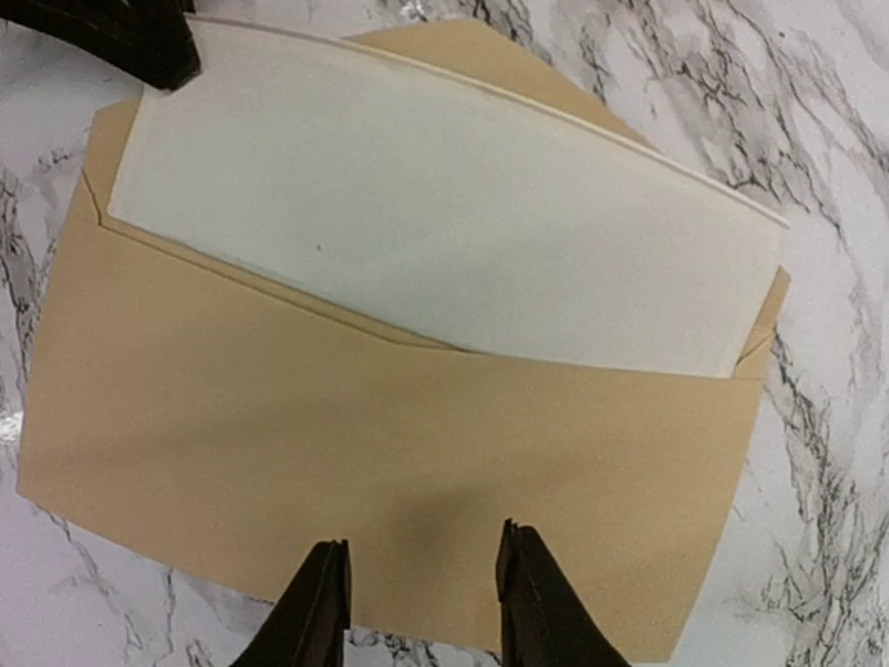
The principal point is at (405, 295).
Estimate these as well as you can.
camera frame (x right, y up, z backward): where is the thin cream-white paper letter relative to the fingertip point, in centimetres?
(0.6, 7.0, -3.8)
Could you estimate the x, y, z coordinates of the flat tan-brown kraft paper envelope relative to the camera? I'd like them in centimetres, and the axes are x right, y up, z backward.
(-0.5, -4.5, -13.3)
